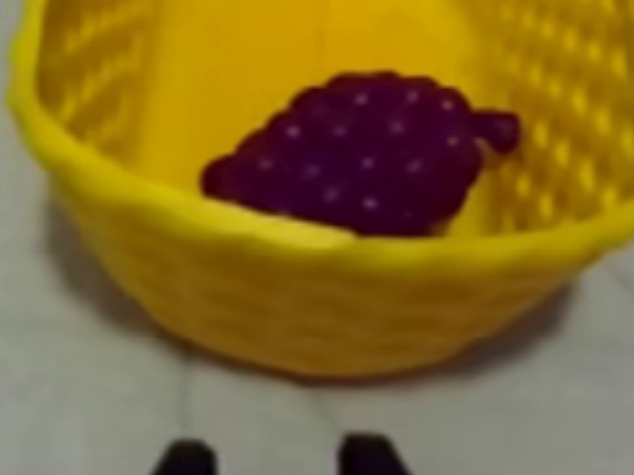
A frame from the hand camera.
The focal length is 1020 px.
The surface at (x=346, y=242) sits 226 mm from the camera.
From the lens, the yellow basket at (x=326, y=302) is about 253 mm away.
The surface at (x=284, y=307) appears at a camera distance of 262 mm.
